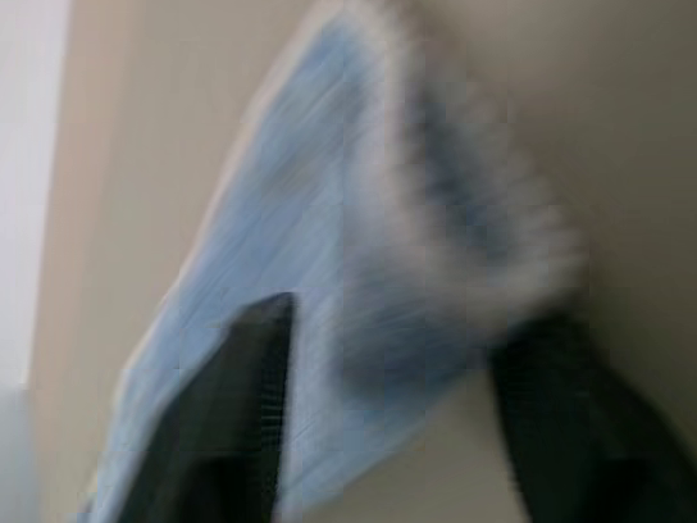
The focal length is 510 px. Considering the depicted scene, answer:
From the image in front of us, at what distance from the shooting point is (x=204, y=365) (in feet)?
0.250

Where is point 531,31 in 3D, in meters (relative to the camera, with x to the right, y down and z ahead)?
(0.029, -0.036, 0.080)

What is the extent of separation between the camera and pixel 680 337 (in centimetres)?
7.2

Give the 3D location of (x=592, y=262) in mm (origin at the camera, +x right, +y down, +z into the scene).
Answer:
(36, 0, 75)

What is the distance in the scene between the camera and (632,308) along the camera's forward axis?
0.074 meters

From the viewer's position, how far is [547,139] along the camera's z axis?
7.7 cm

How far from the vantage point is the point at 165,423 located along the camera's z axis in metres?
0.068

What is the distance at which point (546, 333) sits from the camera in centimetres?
7.2

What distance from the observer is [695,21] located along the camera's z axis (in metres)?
0.068

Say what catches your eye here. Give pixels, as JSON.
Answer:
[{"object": "towel", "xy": [319, 215]}]

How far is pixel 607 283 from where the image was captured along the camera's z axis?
0.244ft
